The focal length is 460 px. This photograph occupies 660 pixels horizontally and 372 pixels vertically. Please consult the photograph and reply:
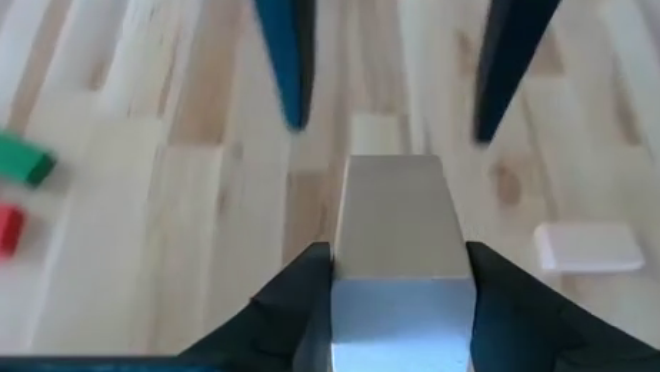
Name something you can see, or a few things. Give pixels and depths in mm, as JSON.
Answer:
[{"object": "natural wood block", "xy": [397, 232], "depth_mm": 102}]

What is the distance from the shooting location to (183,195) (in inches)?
12.09

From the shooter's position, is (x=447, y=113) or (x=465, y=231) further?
(x=447, y=113)

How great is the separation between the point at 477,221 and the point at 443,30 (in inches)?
6.78

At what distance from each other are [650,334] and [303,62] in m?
0.285

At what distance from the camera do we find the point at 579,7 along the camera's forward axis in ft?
1.318

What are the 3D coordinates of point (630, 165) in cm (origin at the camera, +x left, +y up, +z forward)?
(-22.2, 1.5, 32.8)

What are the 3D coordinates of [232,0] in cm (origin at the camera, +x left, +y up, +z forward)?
(8.1, 15.4, 38.9)

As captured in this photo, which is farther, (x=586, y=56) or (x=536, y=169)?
(x=586, y=56)

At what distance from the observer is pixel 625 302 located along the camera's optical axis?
0.923ft

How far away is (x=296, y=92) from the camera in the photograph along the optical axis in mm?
118

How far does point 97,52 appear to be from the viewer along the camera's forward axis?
35.9 cm

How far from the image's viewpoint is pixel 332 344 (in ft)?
0.318

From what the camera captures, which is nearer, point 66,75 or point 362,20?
point 66,75

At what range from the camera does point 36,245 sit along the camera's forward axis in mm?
289

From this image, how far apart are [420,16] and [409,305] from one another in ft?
1.137

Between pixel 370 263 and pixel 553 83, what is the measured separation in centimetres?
33.2

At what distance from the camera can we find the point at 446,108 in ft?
1.136
